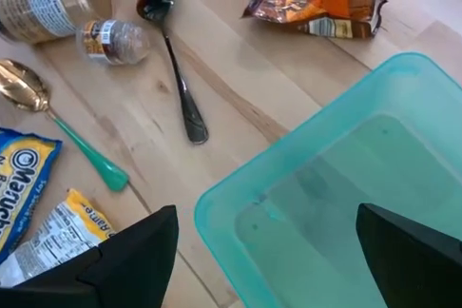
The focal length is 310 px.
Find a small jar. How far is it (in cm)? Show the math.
Pixel: (111, 39)
Edge pixels: (77, 42), (148, 42)
Span in the image = 148 - 77 = 71 px
Real span ~ 6.7 cm
Distance from the camera = focal length * real span / span in the image = 310 * 6.7 / 71 = 29.3 cm
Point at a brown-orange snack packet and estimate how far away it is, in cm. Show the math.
Pixel: (329, 18)
Edge pixels: (261, 19), (380, 19)
Span in the image = 380 - 261 = 119 px
Real span ~ 10.4 cm
Distance from the camera = focal length * real span / span in the image = 310 * 10.4 / 119 = 27.1 cm
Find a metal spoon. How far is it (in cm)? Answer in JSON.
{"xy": [16, 82], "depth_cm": 31.2}
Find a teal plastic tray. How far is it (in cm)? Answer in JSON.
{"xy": [403, 148], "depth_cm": 25.0}
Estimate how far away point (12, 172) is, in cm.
27.7
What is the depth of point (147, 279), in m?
0.079
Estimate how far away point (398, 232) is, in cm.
8.4
